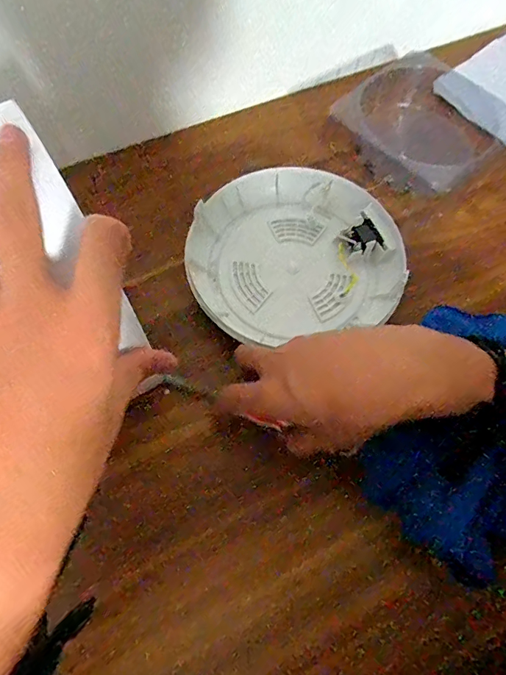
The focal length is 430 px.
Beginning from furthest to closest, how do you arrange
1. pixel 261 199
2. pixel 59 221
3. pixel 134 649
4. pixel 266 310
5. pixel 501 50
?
1. pixel 501 50
2. pixel 261 199
3. pixel 266 310
4. pixel 134 649
5. pixel 59 221

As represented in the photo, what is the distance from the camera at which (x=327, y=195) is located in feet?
1.473

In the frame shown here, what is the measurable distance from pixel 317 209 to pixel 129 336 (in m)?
0.281

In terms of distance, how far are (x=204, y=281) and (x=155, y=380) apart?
0.169 metres

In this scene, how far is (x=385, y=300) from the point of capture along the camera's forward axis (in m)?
0.412

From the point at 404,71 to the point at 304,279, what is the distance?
31.4 centimetres

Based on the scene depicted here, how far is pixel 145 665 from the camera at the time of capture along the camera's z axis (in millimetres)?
309

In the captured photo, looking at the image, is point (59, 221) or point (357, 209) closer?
point (59, 221)

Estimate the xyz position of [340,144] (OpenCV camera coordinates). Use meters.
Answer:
(0.105, -0.230, 0.516)

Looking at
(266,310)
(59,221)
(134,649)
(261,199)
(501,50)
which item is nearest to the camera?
(59,221)

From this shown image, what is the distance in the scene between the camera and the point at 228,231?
444 millimetres

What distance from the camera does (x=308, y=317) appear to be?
413 mm

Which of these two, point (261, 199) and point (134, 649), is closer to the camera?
point (134, 649)

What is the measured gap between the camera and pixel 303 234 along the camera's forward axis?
451 millimetres

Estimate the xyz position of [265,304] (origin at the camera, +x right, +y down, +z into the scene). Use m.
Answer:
(0.012, -0.032, 0.416)

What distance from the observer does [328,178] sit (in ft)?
1.469

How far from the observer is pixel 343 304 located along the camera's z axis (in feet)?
1.370

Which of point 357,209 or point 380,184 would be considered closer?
point 357,209

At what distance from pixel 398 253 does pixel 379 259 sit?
2.3 centimetres

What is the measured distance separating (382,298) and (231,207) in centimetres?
17.9

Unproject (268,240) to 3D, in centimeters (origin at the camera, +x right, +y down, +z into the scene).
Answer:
(1.6, -10.0, 45.0)

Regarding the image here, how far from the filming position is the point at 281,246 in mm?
448
